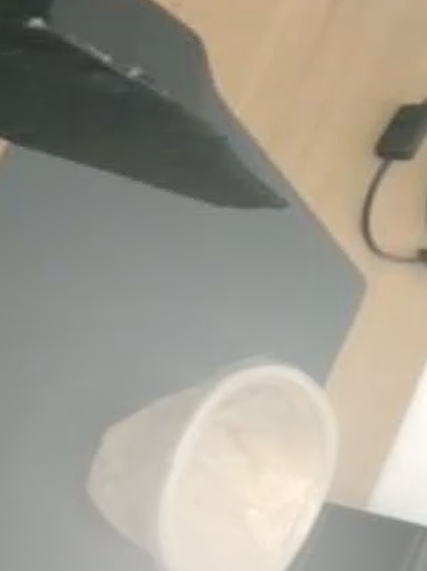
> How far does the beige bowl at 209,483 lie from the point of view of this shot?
0.466 meters.
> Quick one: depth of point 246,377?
0.372 meters.
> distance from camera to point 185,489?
0.451 meters.
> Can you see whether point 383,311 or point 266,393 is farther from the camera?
Point 383,311.
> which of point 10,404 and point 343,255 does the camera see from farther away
Point 343,255.
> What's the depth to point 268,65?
0.479 meters.
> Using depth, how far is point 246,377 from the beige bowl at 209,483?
0.129 meters.
